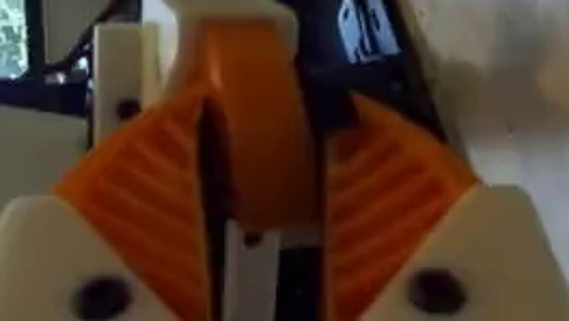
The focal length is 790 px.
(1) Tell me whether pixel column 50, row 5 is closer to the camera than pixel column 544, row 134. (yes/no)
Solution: No
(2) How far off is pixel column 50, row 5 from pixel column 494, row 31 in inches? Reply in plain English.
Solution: approx 125.2 inches
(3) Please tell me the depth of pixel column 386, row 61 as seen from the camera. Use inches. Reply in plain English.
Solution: Roughly 19.1 inches from the viewpoint.
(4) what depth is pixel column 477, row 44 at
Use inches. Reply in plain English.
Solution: Looks like 15.9 inches.
